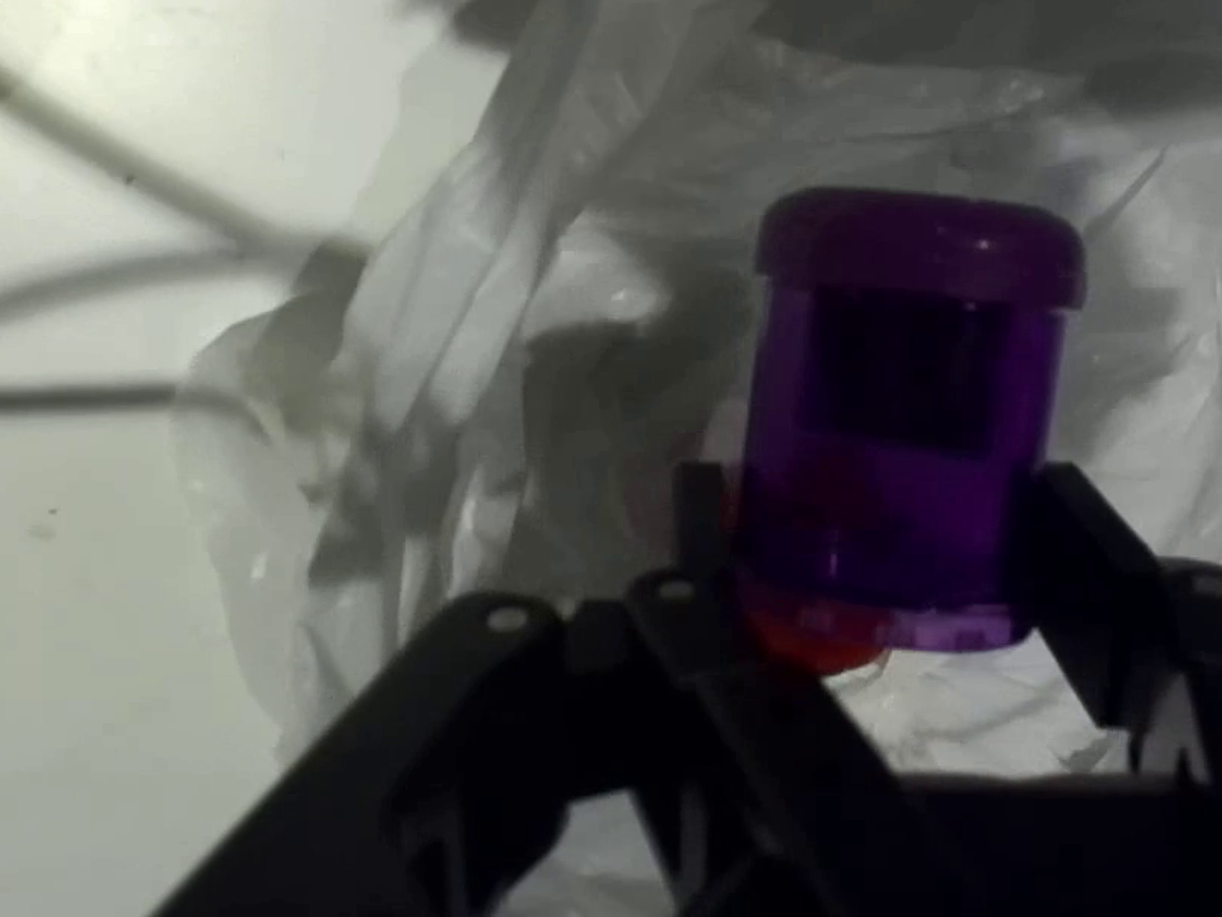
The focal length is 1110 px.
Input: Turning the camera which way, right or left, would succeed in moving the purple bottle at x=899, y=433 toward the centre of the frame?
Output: right
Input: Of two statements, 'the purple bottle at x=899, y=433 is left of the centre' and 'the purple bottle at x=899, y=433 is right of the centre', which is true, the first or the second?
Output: the second
